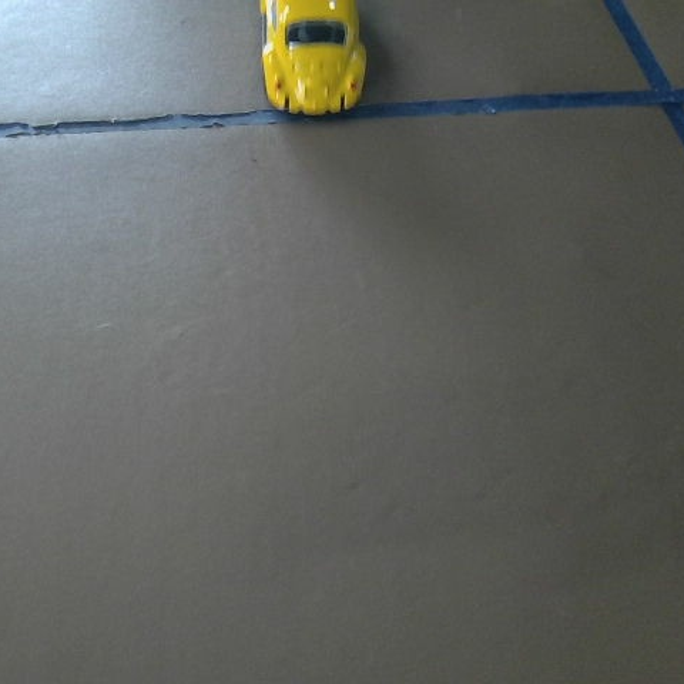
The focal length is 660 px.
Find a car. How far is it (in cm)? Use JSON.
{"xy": [312, 56], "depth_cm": 28.9}
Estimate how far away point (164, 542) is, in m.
0.206
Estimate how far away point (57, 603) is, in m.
0.198
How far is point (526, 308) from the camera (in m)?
0.247
